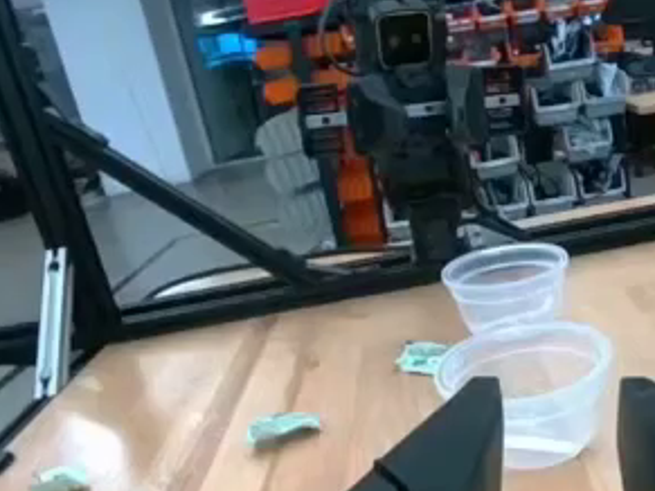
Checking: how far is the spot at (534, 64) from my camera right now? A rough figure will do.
2.23 m
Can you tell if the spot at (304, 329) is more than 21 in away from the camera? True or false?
true
